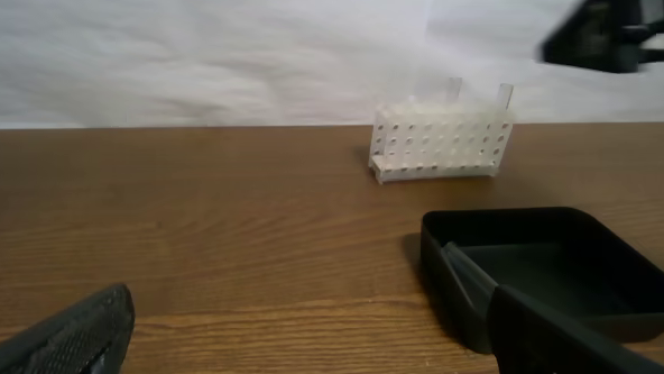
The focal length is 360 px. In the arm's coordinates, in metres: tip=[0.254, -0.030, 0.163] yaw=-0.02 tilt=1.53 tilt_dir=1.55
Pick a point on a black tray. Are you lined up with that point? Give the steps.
Black tray: at (545, 251)
Going straight down, the gripper lands: below the image
Error right in the image ~ 0.251 m
Error up in the image ~ 0.233 m
Image right, in the arm's axes = (cos(yaw), sin(yaw)) = (cos(-0.02), sin(-0.02)) = (1.000, -0.020)
Image up, in the arm's axes = (-sin(yaw), cos(yaw)) = (0.020, 1.000)
Move = error right * image right + error up * image up = 0.251 * (1.000, -0.020) + 0.233 * (0.020, 1.000) = (0.256, 0.228) m
Goal = tip + move = (0.254, -0.030) + (0.256, 0.228) = (0.510, 0.198) m
Length of the move = sqrt(0.256**2 + 0.228**2) = 0.343 m
Lined up (within 0.02 m)? 0.343 >= 0.02, so no
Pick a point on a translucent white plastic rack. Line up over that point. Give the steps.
Translucent white plastic rack: at (439, 139)
Going straight down, the gripper lands: below the image
Error right in the image ~ 0.165 m
Error up in the image ~ 0.373 m
Image right, in the arm's axes = (cos(yaw), sin(yaw)) = (cos(-0.02), sin(-0.02)) = (1.000, -0.020)
Image up, in the arm's axes = (-sin(yaw), cos(yaw)) = (0.020, 1.000)
Move = error right * image right + error up * image up = 0.165 * (1.000, -0.020) + 0.373 * (0.020, 1.000) = (0.172, 0.370) m
Goal = tip + move = (0.254, -0.030) + (0.172, 0.370) = (0.426, 0.340) m
Length of the move = sqrt(0.172**2 + 0.370**2) = 0.408 m
Lined up to begin with (within 0.02 m)? 0.408 >= 0.02, so no
